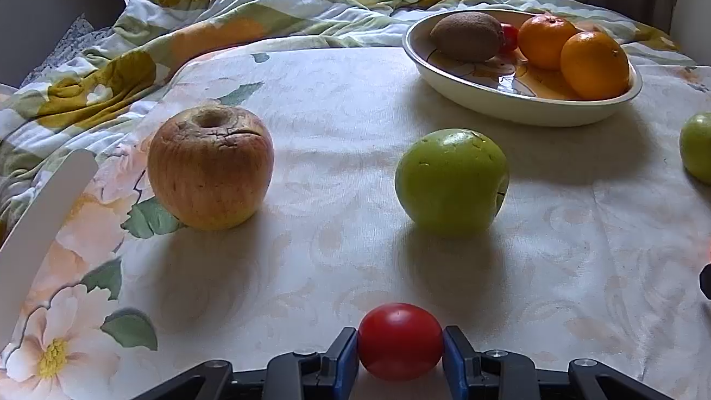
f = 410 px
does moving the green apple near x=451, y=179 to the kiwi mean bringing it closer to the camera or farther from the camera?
farther
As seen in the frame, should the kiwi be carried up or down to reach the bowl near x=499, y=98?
down
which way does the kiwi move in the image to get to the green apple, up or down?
down
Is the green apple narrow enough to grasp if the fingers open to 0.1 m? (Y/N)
Y
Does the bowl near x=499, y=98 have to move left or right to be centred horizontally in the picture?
left
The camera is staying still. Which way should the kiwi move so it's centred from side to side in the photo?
left
